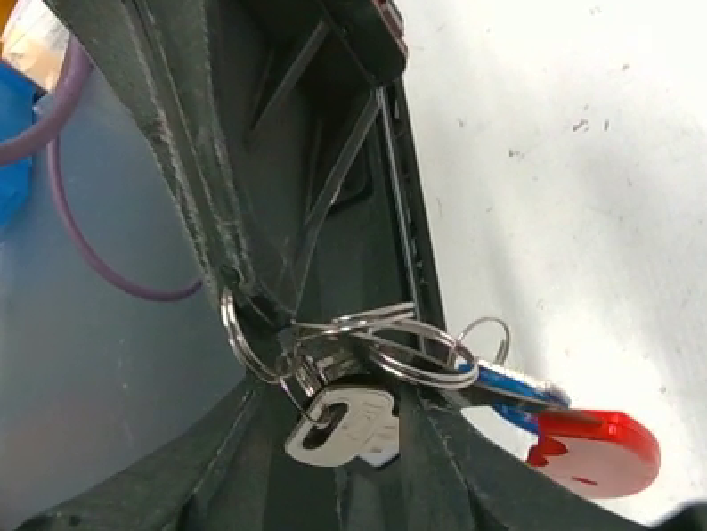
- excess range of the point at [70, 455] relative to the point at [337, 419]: 43 centimetres
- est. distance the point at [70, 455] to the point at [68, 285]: 18 centimetres
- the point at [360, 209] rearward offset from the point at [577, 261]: 11 centimetres
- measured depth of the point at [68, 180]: 77 centimetres
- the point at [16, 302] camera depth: 74 centimetres
